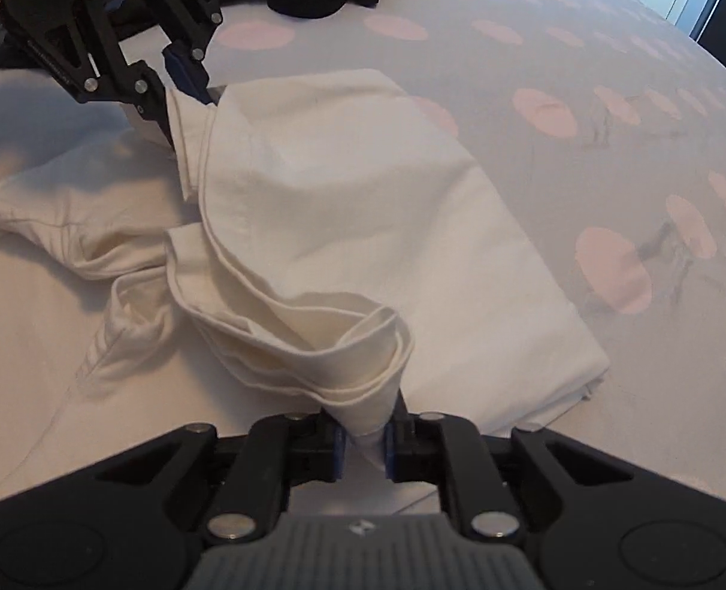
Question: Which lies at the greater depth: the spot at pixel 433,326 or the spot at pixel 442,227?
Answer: The spot at pixel 442,227

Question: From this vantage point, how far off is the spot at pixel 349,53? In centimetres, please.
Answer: Roughly 36.8 cm

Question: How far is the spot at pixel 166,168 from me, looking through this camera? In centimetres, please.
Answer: Roughly 24.1 cm

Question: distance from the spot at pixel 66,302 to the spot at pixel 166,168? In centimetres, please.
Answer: Roughly 9.7 cm

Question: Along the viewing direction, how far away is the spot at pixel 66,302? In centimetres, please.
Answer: Roughly 19.8 cm

